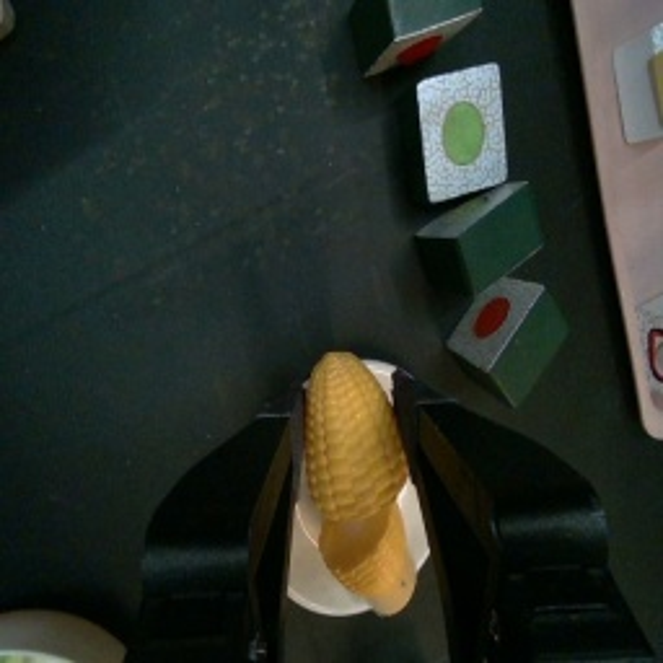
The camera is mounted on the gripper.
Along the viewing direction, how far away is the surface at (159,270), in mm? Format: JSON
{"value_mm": 186}

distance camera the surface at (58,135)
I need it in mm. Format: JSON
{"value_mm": 171}

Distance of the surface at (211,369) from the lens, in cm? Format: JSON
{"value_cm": 19.8}

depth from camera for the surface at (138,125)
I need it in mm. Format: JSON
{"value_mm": 176}

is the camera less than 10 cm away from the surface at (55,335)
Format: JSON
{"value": false}

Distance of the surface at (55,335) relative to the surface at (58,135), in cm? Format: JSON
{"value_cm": 6.5}

